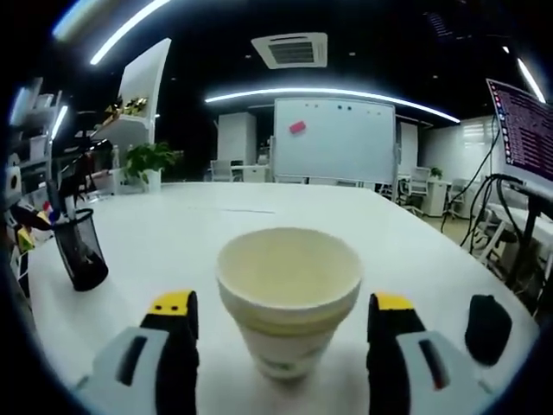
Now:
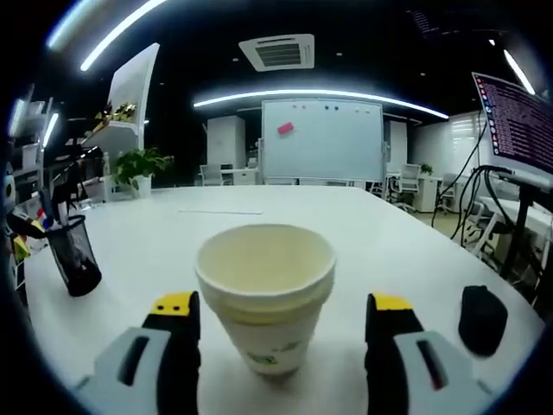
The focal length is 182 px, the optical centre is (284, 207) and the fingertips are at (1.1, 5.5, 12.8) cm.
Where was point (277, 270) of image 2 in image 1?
[298, 277]
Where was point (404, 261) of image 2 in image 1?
[414, 267]
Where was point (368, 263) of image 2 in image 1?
[379, 267]
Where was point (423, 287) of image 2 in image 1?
[431, 293]
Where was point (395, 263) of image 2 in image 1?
[405, 268]
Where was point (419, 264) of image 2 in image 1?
[428, 271]
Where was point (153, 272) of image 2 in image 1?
[161, 270]
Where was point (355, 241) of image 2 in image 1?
[366, 245]
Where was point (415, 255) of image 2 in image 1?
[425, 261]
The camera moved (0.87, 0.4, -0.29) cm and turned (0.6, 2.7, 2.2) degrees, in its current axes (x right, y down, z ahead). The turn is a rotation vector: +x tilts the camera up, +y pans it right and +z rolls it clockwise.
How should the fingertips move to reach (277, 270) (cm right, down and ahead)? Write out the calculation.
In image 1: (298, 277)
Lens distortion: small
Without the rotation = (298, 277) rotated by (-0.6, -2.7, -2.2) degrees = (292, 279)
Parallax in x = 292 - 277 = 15 px
Pixels from centre = 292 - 284 = 8 px
Depth = (focal length * move right - pixels from centre * move ahead) / parallax = (182 * 0.87 - 8 * (-0.29)) / 15 = (158.34 - (-2.32)) / 15 = 160.66 / 15 = 10.7 cm
Right of the camera = (x - centre x) * depth / focal length = (277 - 284) * 10.7 / 182 = -0.4 cm
Down from the camera = (y - centre y) * depth / focal length = (270 - 207) * 10.7 / 182 = 3.7 cm
From the fingertips = (right, down, depth) - fingertips = (-0.4, 3.7, 10.7) - (1.1, 5.5, 12.8) = (-1.5, -1.8, -2.1) cm
Would the fingertips close on that exact spot? maybe
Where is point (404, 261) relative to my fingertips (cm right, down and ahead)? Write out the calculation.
In image 1: (414, 267)
Lens distortion: too large to triangulate
Depth ~ 23.1 cm
Right of the camera ~ 18.9 cm
Down from the camera ~ 8.4 cm
From the fingertips = (right, down, depth) - fingertips = (18.9, 8.4, 23.1) - (1.1, 5.5, 12.8) = (17.8, 2.9, 10.3) cm
Would the fingertips close on that exact spot? no
